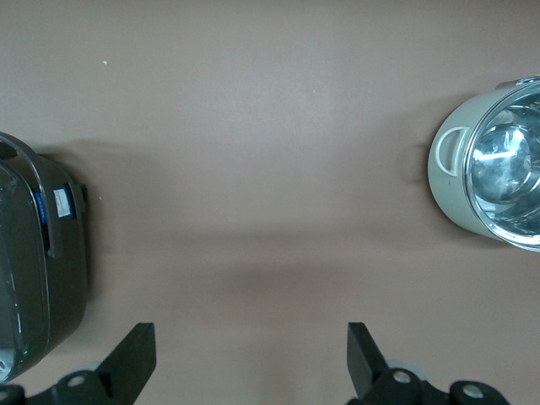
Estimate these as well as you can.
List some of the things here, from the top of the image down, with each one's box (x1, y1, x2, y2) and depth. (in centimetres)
1. white pot: [428, 77, 540, 251]; 55.7 cm
2. black plastic container: [0, 132, 87, 382]; 47.9 cm

